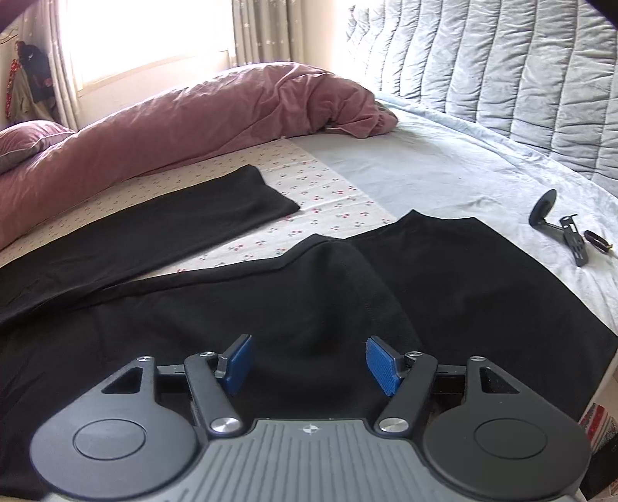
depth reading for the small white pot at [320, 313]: No small white pot in view
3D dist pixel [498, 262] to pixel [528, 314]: 8.2 cm
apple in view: No
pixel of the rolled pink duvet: [192, 128]
